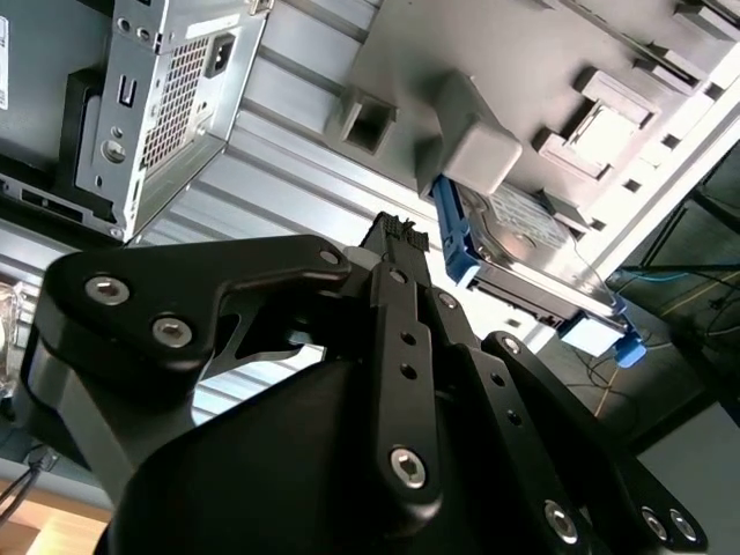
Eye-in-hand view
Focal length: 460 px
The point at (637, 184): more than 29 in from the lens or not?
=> no
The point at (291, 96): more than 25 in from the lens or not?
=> no
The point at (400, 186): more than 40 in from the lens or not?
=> no
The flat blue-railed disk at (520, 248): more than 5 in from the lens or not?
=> yes
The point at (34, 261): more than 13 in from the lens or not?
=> yes
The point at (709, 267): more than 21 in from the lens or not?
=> yes
